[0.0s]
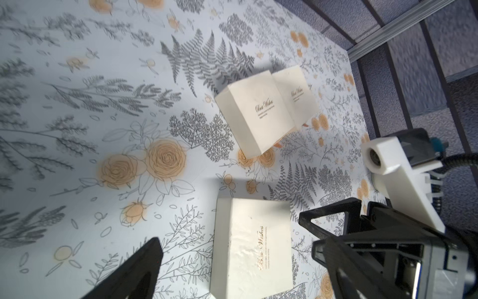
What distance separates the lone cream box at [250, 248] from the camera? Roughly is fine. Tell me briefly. Roughly 177 millimetres from the viewpoint.
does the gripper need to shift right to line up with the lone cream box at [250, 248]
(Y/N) Y.
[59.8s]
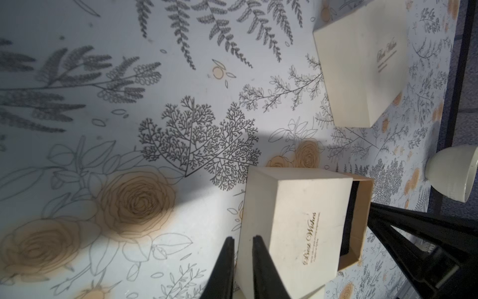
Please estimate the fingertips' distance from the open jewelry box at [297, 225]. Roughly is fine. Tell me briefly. I'd put it at 48 millimetres.
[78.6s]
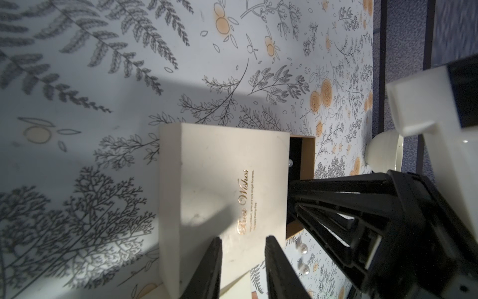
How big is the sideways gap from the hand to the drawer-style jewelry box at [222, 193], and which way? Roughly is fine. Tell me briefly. Something like 10 millimetres to the left.
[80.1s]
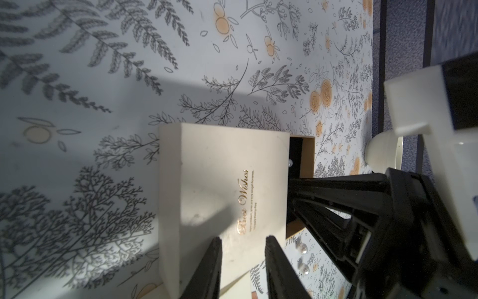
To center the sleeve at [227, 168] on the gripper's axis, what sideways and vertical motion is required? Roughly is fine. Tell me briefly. Shift it 7 millimetres to the left and 34 millimetres up.
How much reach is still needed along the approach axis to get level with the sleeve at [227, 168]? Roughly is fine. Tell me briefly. Close to 19 millimetres.
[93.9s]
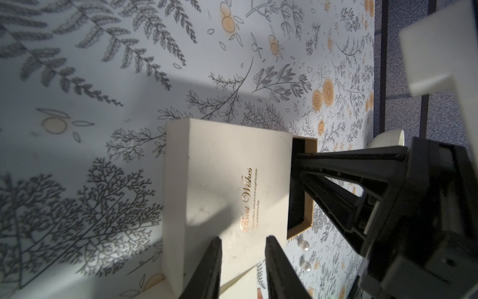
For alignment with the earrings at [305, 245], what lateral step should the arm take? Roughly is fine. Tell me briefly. Something like 89 millimetres to the right.
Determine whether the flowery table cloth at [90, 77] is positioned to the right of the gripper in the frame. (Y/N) N.
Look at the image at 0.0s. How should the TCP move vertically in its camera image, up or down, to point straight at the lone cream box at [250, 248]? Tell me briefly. The gripper should go down.
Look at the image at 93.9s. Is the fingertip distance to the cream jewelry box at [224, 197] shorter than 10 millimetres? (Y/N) N.
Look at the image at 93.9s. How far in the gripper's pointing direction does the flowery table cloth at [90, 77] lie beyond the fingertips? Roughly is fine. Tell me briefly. 27 millimetres.
